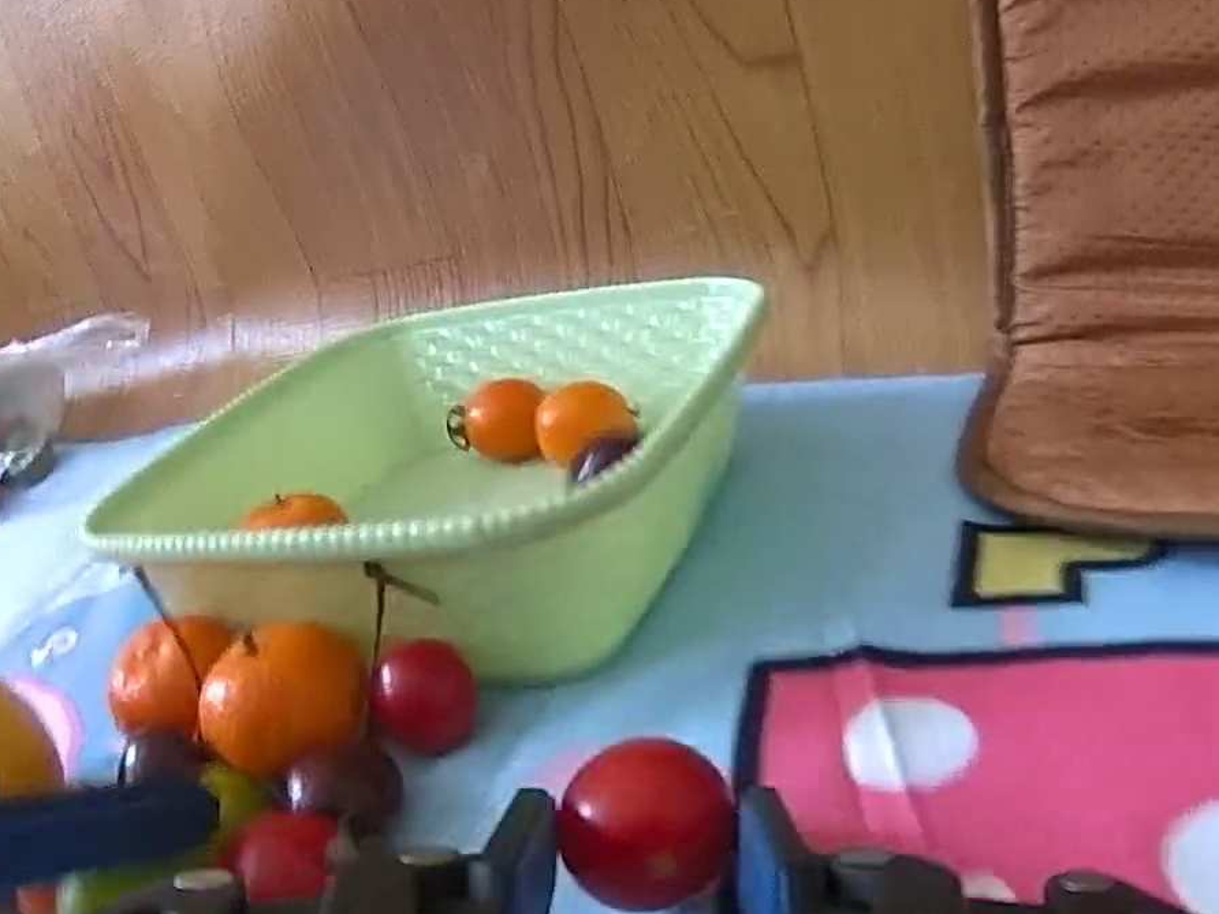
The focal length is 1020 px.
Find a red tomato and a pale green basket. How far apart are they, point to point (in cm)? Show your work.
Red tomato: at (647, 814), depth ≈ 11.6 cm
Pale green basket: at (540, 567), depth ≈ 17.0 cm
Offset in the image plane ≈ 3.4 cm
Depth offset = 17.0 - 11.6 = 5.4 cm
Total distance = √(offset in the image plane² + depth offset²) = √(3.4² + 5.4²) = 6.4 cm
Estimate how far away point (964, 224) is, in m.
0.293
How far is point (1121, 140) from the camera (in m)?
0.244
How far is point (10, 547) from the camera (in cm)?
33.6
